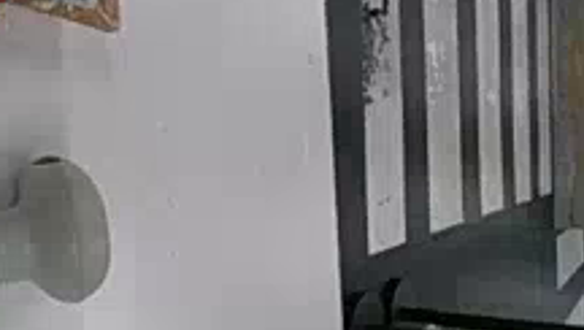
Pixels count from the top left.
the surface at (433, 52) distance to camera	10.5 feet
Euclidean the surface at (547, 233)–the surface at (371, 6)	13.0 feet
the surface at (325, 82)/the surface at (374, 128) farther from lens	the surface at (374, 128)
est. distance the surface at (433, 52) to the surface at (325, 82)	9.0 feet
the surface at (569, 114) farther than the surface at (469, 223) by	8.6 feet
